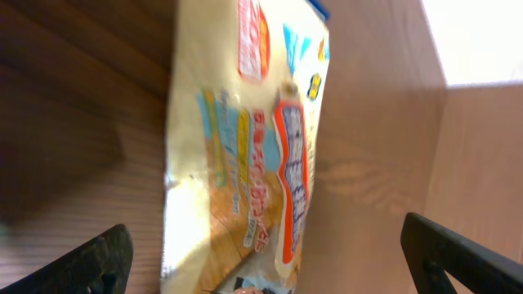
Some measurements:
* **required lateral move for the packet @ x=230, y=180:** left
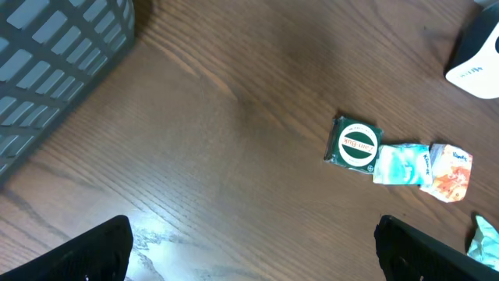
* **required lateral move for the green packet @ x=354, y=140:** right
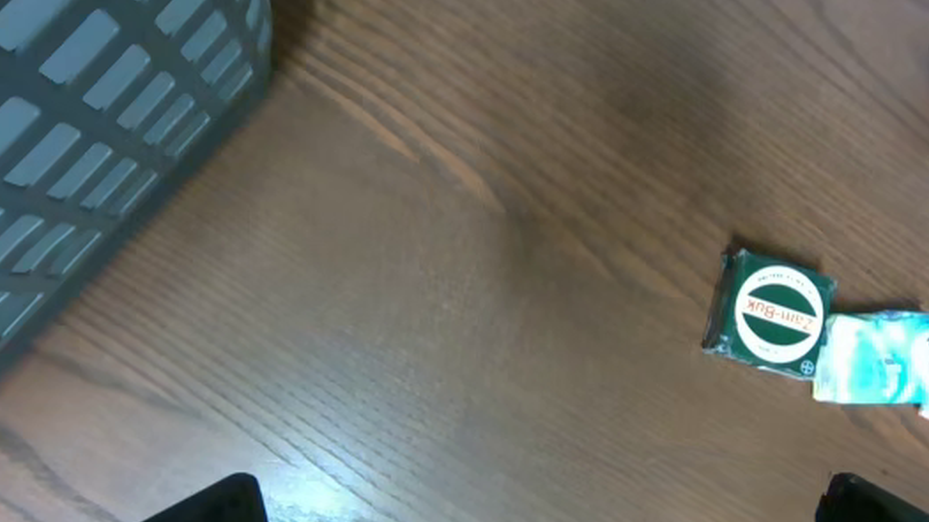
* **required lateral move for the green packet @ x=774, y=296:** right
